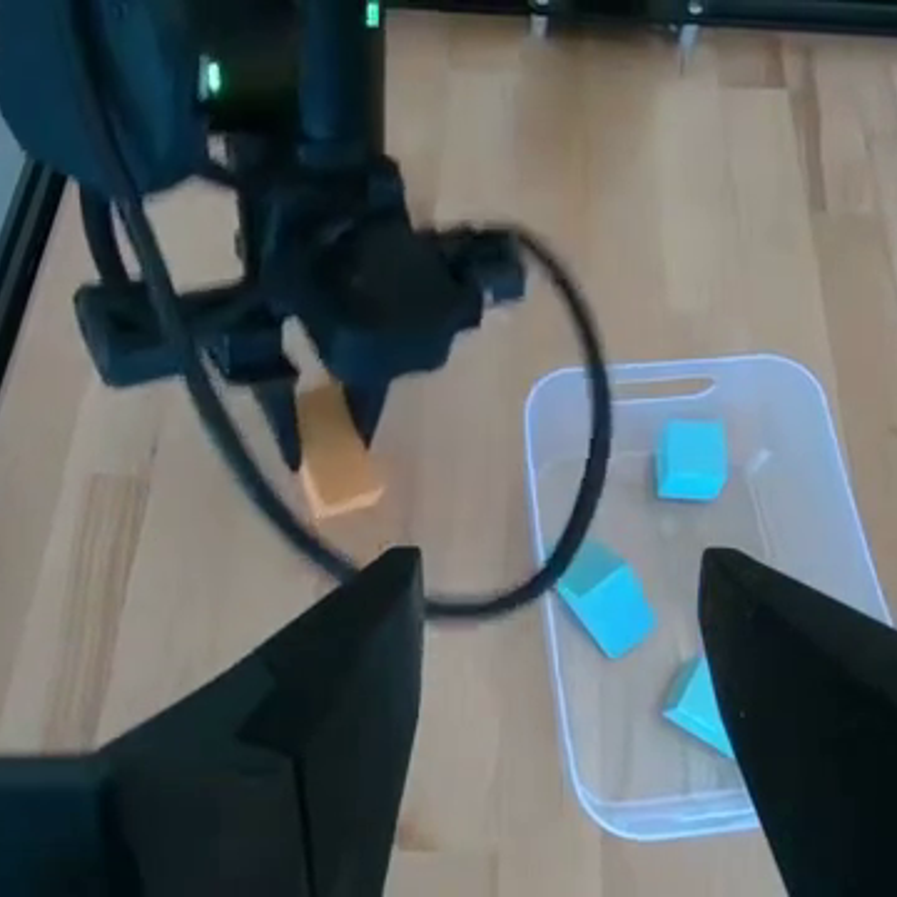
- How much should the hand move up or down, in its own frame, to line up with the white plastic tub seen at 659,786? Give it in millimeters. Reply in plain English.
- In the gripper frame, the vertical correction needed to align with the white plastic tub seen at 659,786 is 226 millimeters down.
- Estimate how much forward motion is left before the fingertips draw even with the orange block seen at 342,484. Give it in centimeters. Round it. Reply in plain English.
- Ignoring sideways offset, the orange block seen at 342,484 is ahead of the fingertips along the approach axis by 25 centimeters.
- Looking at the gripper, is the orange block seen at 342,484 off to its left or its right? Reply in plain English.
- In the photo, the orange block seen at 342,484 is found to the left of the gripper.
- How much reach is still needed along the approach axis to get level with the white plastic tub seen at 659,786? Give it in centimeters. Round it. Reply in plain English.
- The axial distance from the jaws to the white plastic tub seen at 659,786 is 20 centimeters.
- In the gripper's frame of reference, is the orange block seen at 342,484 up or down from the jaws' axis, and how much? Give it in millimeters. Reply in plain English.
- The up/down offset of the orange block seen at 342,484 from the tool axis, in the gripper frame, is 96 millimeters down.
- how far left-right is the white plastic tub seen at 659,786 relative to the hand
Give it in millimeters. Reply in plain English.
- Centering the tool tip on the white plastic tub seen at 659,786 calls for a sideways translation of 75 millimeters right.
